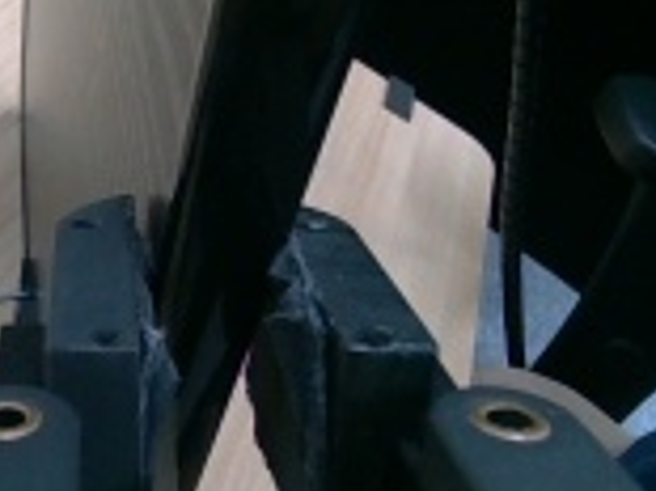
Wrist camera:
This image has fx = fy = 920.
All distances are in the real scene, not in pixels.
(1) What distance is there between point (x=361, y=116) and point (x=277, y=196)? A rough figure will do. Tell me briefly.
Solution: Around 53 cm, point to point.
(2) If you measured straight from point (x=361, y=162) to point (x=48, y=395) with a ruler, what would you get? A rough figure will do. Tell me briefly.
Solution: Best guess: 50 cm.
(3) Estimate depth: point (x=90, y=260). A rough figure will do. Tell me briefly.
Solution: About 9 cm.
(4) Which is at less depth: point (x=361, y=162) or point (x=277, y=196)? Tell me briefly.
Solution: It's point (x=277, y=196).
